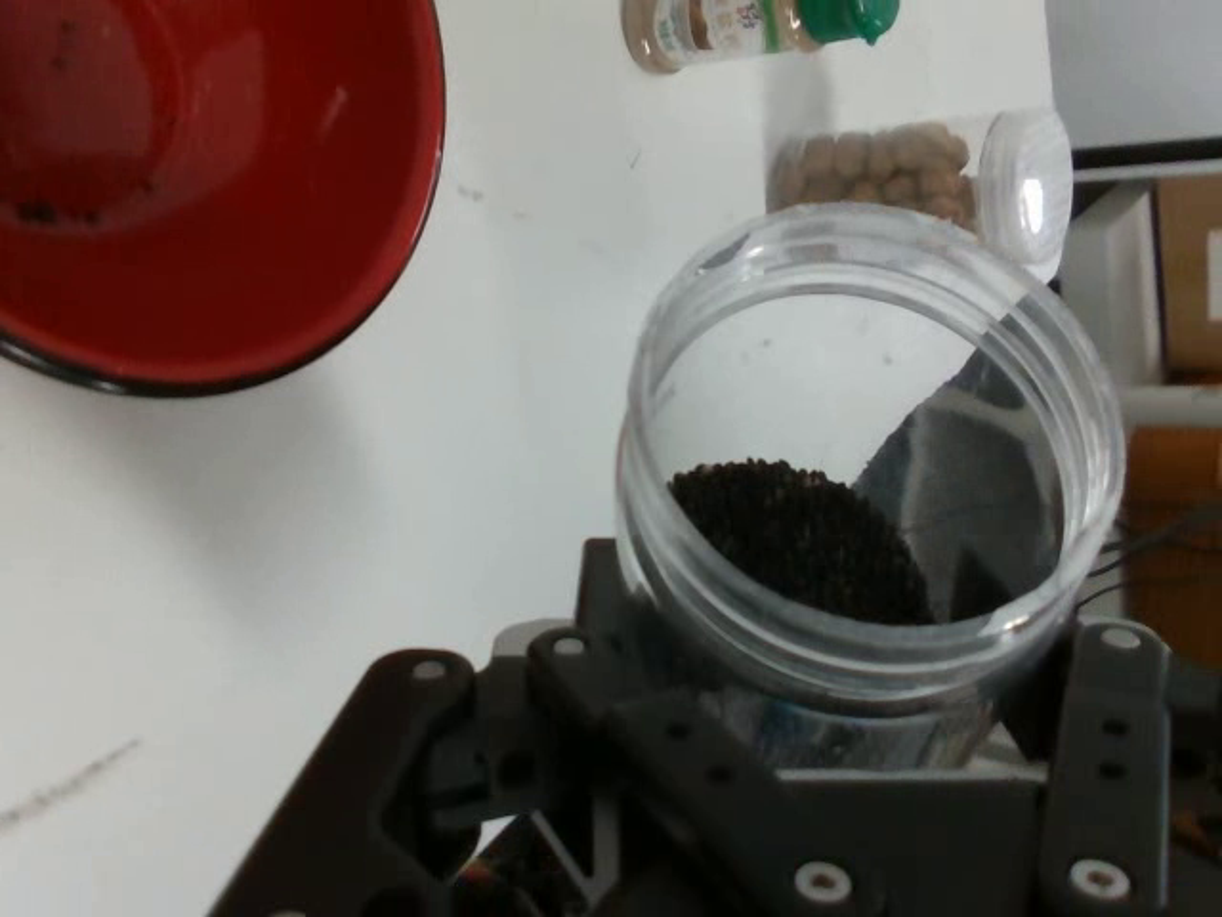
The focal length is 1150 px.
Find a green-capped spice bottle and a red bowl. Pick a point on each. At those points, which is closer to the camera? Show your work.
Green-capped spice bottle: pixel (673, 33), depth ≈ 44.1 cm
Red bowl: pixel (218, 163), depth ≈ 31.6 cm
Depths: 31.6 < 44.1
Closer: red bowl
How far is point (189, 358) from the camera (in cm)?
25.6
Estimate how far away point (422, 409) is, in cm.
38.8
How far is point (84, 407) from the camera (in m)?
0.301
